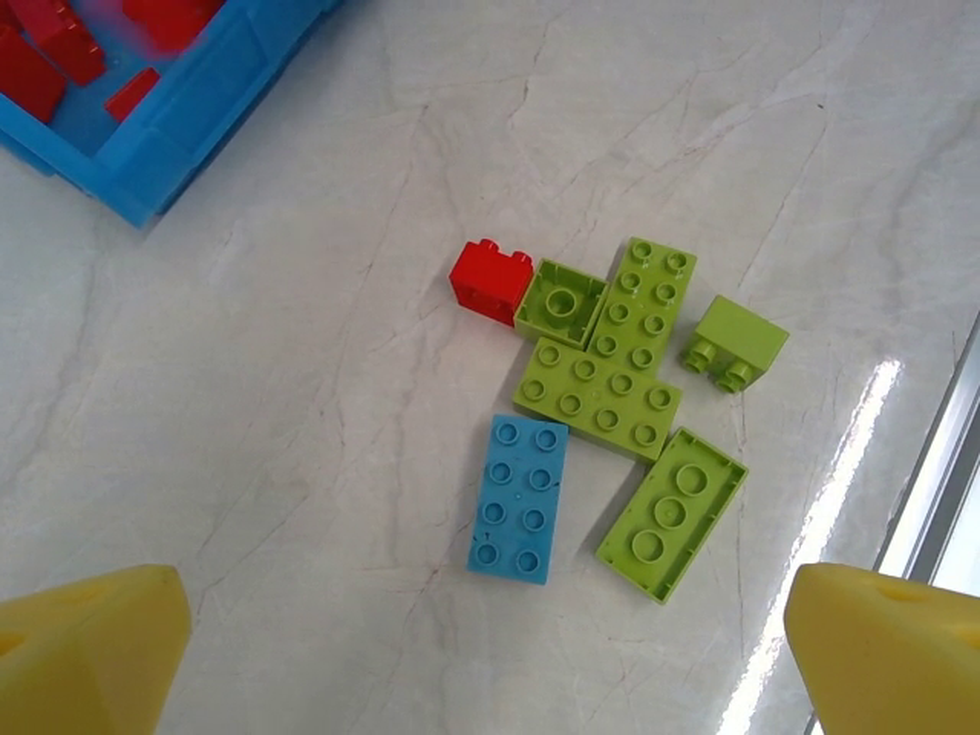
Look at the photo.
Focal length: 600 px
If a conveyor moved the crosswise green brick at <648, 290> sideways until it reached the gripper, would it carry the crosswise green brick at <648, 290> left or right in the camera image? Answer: Left
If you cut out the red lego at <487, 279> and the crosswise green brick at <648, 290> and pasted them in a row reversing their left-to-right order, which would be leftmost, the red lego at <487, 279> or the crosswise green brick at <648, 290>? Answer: The crosswise green brick
